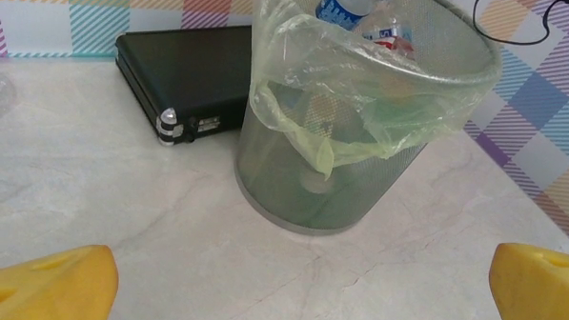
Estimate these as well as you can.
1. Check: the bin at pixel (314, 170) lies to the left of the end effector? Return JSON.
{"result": false}
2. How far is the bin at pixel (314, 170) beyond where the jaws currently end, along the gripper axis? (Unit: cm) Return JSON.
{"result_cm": 27.5}
